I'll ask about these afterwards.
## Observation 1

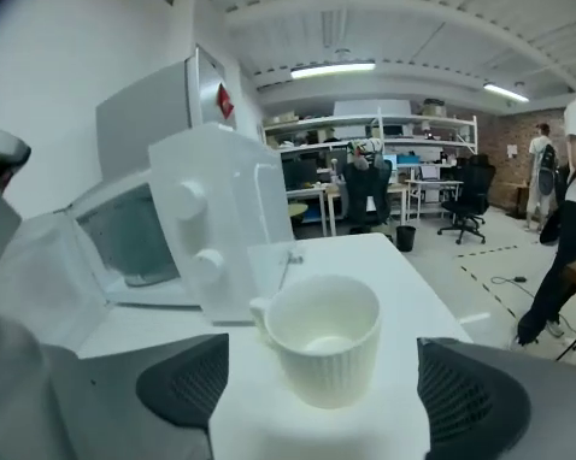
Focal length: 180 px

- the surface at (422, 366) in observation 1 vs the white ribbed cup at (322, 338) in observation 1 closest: The surface at (422, 366) in observation 1
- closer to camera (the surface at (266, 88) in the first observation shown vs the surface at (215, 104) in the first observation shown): The surface at (215, 104) in the first observation shown
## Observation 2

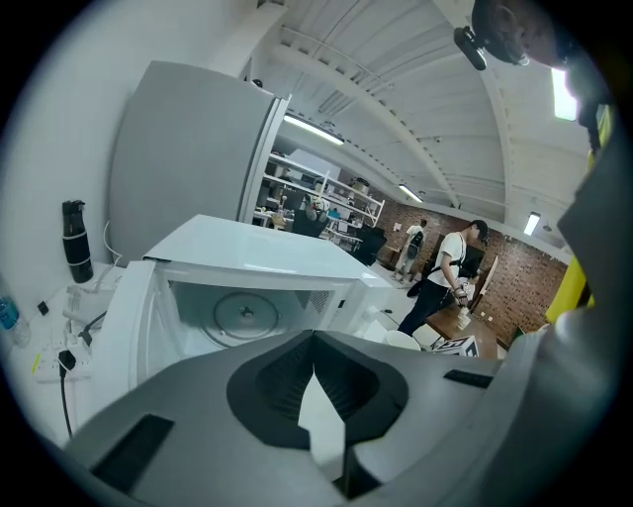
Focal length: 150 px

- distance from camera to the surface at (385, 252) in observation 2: 176.8in
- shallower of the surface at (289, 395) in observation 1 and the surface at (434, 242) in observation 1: The surface at (289, 395) in observation 1
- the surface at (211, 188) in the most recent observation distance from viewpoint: 16.7in
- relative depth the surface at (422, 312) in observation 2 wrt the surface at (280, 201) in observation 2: -49.1in
